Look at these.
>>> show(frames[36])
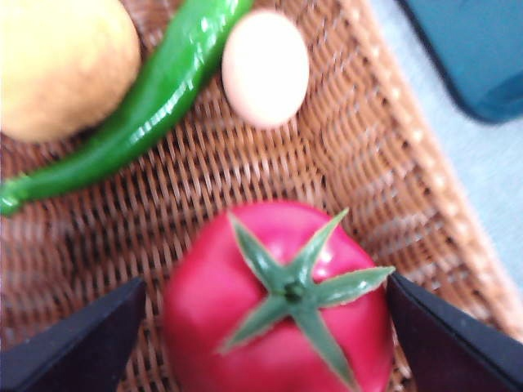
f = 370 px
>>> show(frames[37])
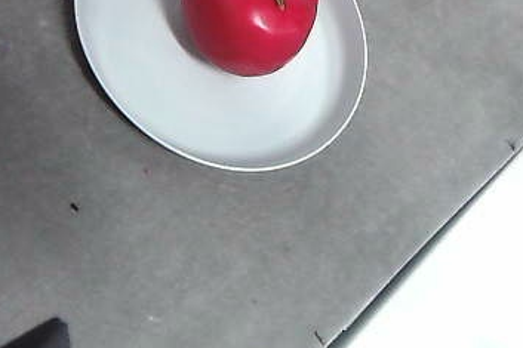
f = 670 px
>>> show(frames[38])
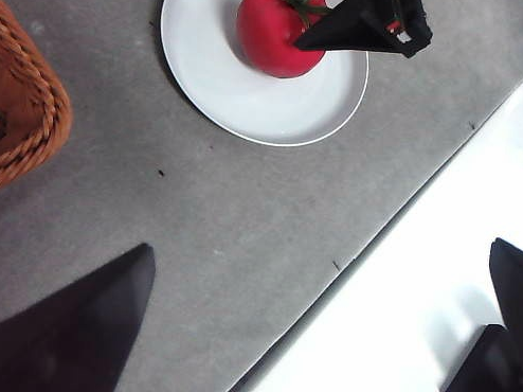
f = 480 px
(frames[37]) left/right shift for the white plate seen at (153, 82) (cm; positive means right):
-9.0
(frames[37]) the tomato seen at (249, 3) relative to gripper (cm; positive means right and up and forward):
(-3.1, +2.9, +26.6)
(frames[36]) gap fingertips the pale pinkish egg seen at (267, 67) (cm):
10.5
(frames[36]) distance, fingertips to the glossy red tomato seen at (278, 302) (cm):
1.5
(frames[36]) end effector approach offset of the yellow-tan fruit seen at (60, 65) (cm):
4.6
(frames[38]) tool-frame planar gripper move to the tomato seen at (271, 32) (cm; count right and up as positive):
(-4.1, +1.9)
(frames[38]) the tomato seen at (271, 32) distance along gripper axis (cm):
26.5
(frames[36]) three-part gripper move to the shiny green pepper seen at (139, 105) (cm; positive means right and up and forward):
(-6.3, +4.9, +8.0)
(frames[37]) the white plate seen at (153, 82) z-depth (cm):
39.3
